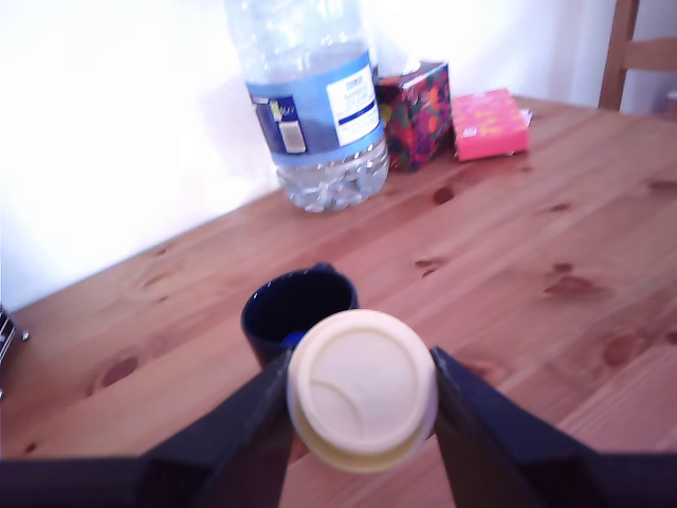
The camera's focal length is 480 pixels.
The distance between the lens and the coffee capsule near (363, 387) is 11.2 centimeters.
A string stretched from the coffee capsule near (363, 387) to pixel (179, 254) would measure 55.2 centimeters.
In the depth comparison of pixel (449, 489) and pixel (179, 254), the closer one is pixel (449, 489).
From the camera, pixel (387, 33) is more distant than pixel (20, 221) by 13.0 centimeters.
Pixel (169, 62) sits 57.7 centimeters from the camera.
